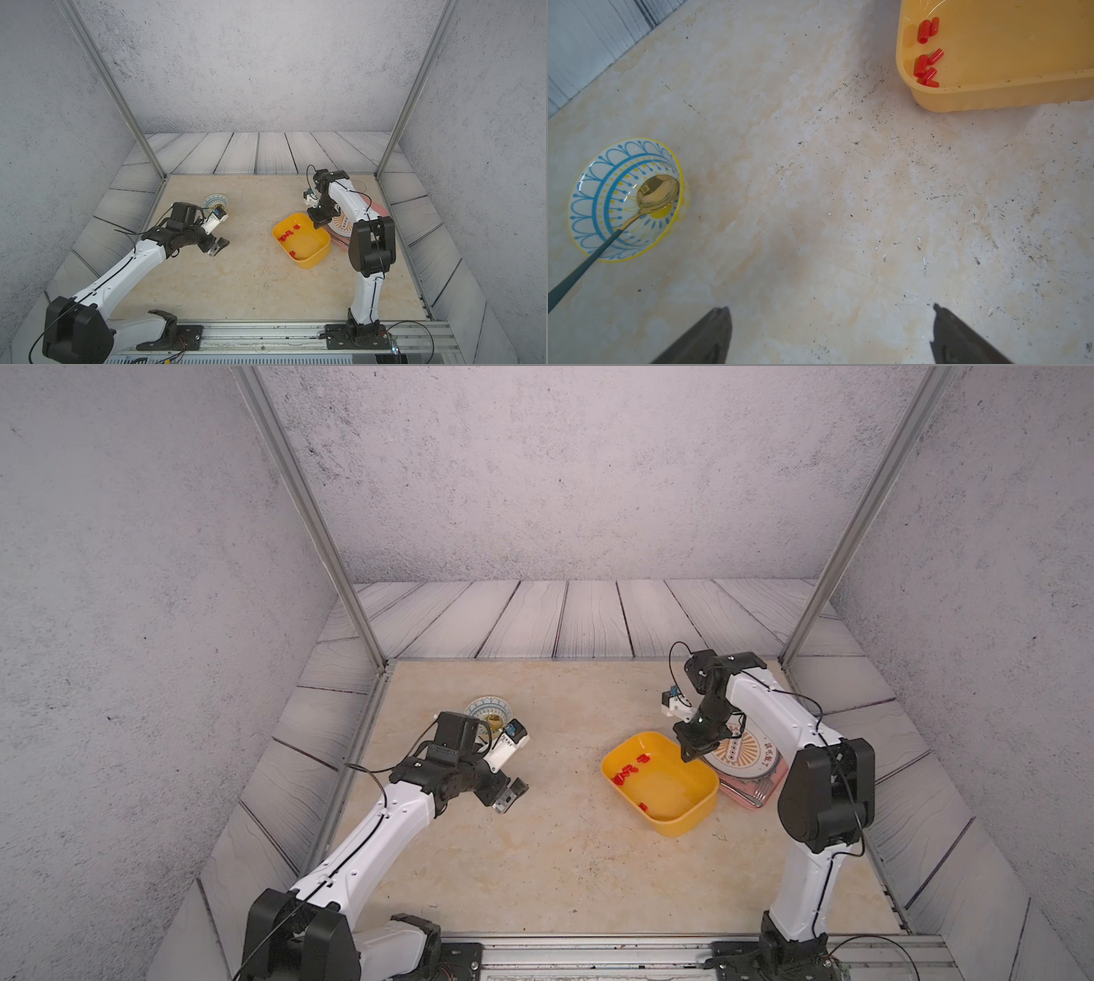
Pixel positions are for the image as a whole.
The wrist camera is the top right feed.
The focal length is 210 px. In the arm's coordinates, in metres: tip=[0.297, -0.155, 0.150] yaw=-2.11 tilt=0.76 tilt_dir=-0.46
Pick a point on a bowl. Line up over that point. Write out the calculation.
Bowl: pixel (590, 202)
Where the gripper would land: (831, 281)
Error right in the picture: about -0.253 m
Error up in the picture: about 0.077 m
Picture right, in the arm's axes = (cos(yaw), sin(yaw)) = (cos(-2.11), sin(-2.11)) = (-0.513, -0.858)
Picture up, in the arm's axes = (-sin(yaw), cos(yaw)) = (0.858, -0.513)
Move = error right * picture right + error up * picture up = -0.253 * (-0.513, -0.858) + 0.077 * (0.858, -0.513) = (0.196, 0.178) m
Goal = tip + move = (0.297, -0.155) + (0.196, 0.178) = (0.493, 0.023) m
Distance to move = sqrt(0.196^2 + 0.178^2) = 0.265 m
Lined up before moving (within 0.02 m)? 0.265 >= 0.02, so no
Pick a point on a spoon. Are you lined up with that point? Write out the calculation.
Spoon: pixel (658, 189)
Where the gripper would land: (831, 281)
Error right in the picture: about -0.195 m
Error up in the picture: about 0.093 m
Picture right, in the arm's axes = (cos(yaw), sin(yaw)) = (cos(-2.11), sin(-2.11)) = (-0.513, -0.858)
Picture up, in the arm's axes = (-sin(yaw), cos(yaw)) = (0.858, -0.513)
Move = error right * picture right + error up * picture up = -0.195 * (-0.513, -0.858) + 0.093 * (0.858, -0.513) = (0.180, 0.120) m
Goal = tip + move = (0.297, -0.155) + (0.180, 0.120) = (0.477, -0.035) m
Distance to move = sqrt(0.180^2 + 0.120^2) = 0.216 m
Lined up (within 0.02 m)? 0.216 >= 0.02, so no
